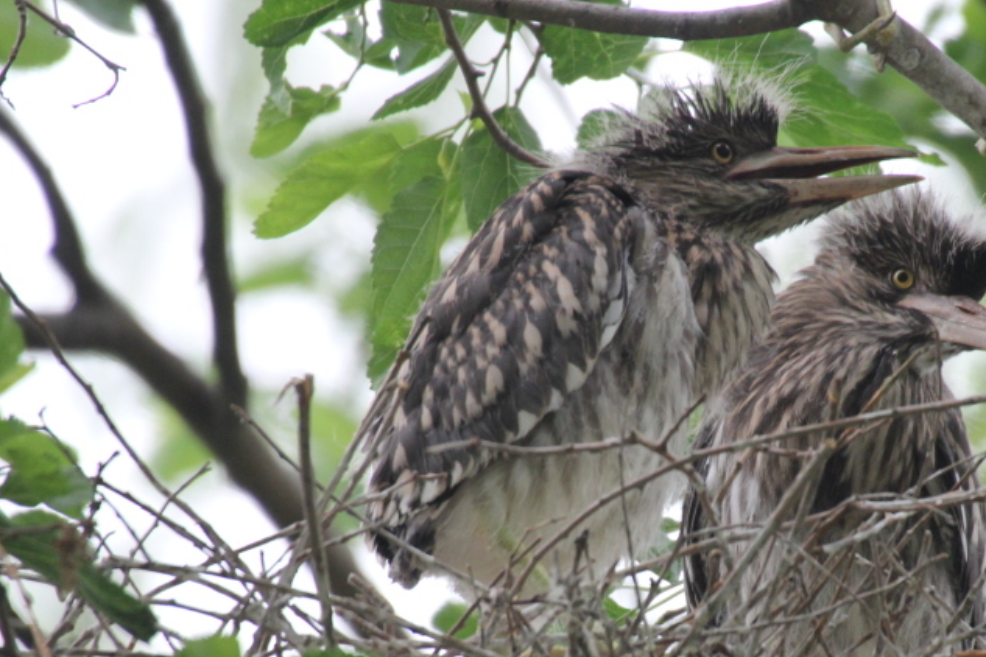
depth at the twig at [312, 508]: 0.775 metres
